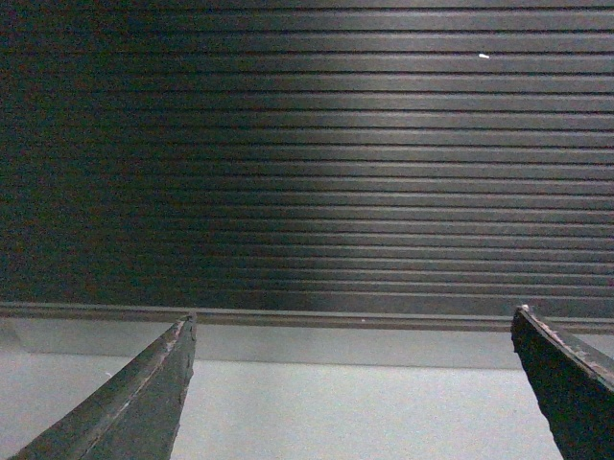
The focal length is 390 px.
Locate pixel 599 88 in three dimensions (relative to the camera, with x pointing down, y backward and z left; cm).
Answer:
(-17.9, -46.1, -34.1)

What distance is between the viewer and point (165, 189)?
561 mm

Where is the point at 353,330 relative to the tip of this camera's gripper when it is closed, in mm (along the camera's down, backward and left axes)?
(146, -602, -62)

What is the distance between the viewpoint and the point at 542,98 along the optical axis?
1.543 ft

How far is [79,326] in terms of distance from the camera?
71.3cm

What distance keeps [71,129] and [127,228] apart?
0.516ft

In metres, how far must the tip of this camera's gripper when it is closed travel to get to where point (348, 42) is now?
0.432

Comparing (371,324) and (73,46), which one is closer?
(73,46)

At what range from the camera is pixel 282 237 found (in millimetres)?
589

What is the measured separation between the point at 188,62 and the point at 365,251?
35.6 cm

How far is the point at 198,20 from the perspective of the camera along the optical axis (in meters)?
0.449

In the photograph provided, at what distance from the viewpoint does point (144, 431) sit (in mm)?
76

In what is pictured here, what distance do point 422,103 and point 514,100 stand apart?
4.41 inches

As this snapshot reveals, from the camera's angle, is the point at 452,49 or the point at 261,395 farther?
the point at 261,395

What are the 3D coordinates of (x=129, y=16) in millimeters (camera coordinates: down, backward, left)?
(-259, -448, 216)

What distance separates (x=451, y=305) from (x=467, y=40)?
0.392 m

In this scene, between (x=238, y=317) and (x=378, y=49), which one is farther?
(x=238, y=317)

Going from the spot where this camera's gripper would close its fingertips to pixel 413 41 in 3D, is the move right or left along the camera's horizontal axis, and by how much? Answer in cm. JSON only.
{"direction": "right", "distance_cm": 10.5}

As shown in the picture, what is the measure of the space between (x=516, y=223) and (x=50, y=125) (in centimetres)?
66.2

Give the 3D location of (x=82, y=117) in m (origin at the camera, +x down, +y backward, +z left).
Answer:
(-0.159, -0.505, 0.305)

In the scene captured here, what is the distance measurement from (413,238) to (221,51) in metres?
0.366

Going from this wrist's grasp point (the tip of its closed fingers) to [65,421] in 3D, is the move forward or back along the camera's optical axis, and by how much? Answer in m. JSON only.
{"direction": "back", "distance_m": 0.033}

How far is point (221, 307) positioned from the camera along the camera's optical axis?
26.13 inches

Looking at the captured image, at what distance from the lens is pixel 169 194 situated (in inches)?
22.07

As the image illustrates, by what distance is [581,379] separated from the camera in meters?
0.074
